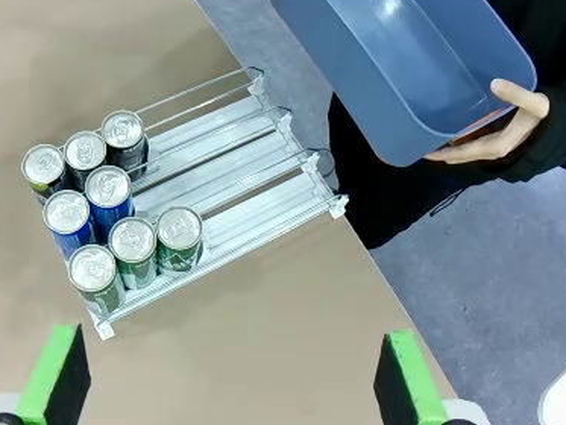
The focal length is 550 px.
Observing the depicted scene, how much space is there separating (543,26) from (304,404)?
0.565m

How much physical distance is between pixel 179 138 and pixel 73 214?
25.2 cm

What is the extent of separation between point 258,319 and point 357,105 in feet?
1.001

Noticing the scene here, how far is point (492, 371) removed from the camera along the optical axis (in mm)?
1723

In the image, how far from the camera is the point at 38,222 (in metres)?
0.692

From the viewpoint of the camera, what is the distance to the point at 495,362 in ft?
5.706

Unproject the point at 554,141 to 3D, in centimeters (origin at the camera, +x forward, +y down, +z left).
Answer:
(54.5, -7.3, -29.9)

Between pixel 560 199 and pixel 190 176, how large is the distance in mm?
1804

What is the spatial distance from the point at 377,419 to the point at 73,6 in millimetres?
800

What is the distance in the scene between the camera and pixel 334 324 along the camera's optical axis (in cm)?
72.4

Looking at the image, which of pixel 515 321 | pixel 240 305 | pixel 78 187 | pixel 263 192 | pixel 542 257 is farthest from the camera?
pixel 542 257

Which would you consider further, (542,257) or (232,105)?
(542,257)

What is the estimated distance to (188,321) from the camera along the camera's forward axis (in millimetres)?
687

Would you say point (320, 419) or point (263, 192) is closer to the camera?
point (320, 419)

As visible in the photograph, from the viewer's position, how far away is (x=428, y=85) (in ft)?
2.032

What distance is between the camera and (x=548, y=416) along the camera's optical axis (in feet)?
2.425

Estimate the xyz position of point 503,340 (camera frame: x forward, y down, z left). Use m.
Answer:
(1.773, 0.446, -0.773)

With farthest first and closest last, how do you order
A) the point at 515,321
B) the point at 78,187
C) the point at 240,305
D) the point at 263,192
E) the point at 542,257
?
the point at 542,257 > the point at 515,321 > the point at 263,192 > the point at 240,305 > the point at 78,187

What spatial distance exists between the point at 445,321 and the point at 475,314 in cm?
12.6

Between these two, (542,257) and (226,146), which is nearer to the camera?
(226,146)

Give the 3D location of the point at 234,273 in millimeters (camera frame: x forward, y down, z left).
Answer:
(721, 82, 64)

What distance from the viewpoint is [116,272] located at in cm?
56.7

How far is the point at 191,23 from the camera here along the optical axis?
0.864 m
